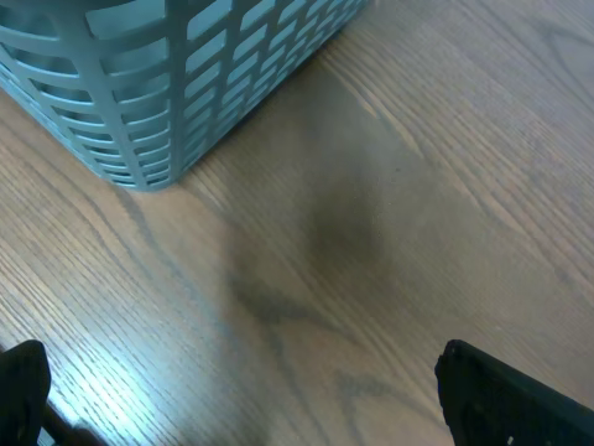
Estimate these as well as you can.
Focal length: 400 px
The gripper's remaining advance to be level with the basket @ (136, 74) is 96 mm.
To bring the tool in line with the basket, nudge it left.
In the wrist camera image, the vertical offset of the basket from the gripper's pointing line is 55 mm up.
